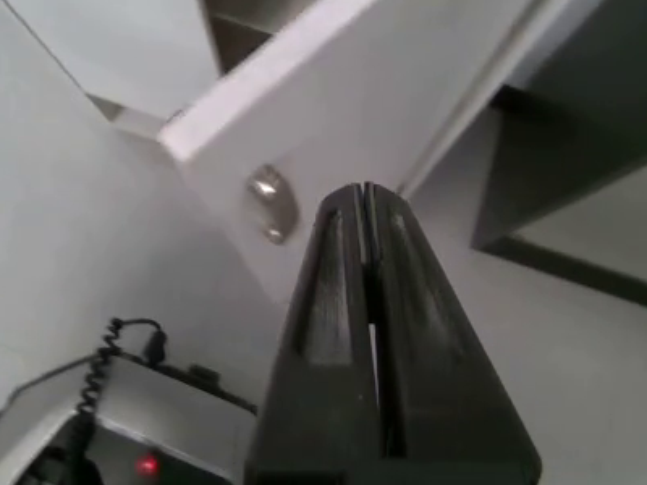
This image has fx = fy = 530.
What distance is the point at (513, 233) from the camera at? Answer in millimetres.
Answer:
Around 813 millimetres.
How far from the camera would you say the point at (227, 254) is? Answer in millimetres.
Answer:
The camera is 948 millimetres from the point at (227, 254).
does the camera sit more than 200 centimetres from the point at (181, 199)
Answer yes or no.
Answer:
no
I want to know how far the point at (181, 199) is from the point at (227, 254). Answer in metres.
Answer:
That's roughly 0.131 metres.
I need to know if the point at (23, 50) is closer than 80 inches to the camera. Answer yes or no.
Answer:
yes
